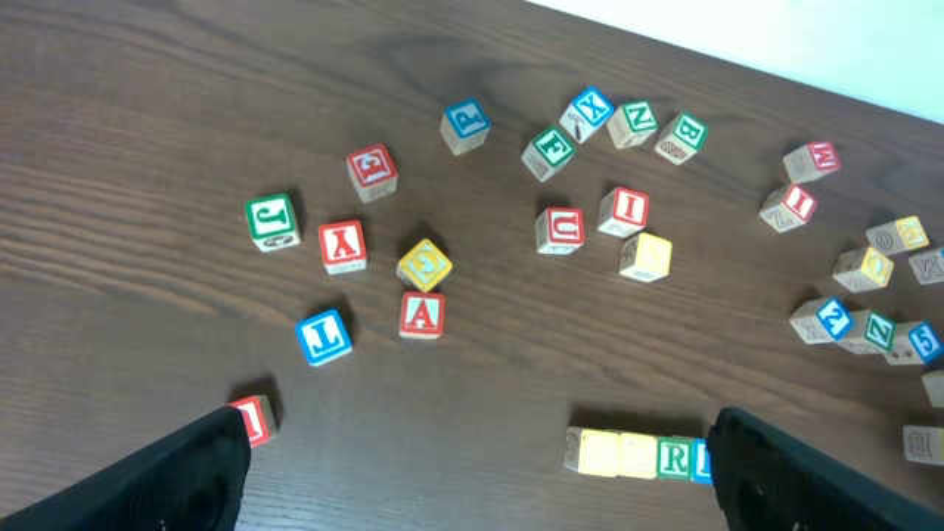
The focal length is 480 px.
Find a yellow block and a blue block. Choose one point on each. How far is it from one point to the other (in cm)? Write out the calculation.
Yellow block: pixel (637, 444), depth ≈ 35.5 cm
Blue block: pixel (319, 331), depth ≈ 33.0 cm
Gap in the image plane ≈ 24.5 cm
Depth gap = 35.5 - 33.0 = 2.5 cm
Distance = sqrt(gap in the image plane^2 + depth gap^2) = sqrt(24.5^2 + 2.5^2) = 24.6 cm
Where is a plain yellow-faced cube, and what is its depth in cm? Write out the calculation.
Location: (646, 250)
Opposite edges: (641, 281), (650, 234)
Size in the image = sqrt((650 - 641)^2 + (281 - 234)^2) = 48 px
Physical size ≈ 4.0 cm
Distance from the camera = focal length * physical size / size in the image = 480 * 4.0 / 48 = 40.0 cm
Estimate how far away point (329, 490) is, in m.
0.335
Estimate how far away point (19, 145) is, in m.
0.349
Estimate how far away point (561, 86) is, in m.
0.454
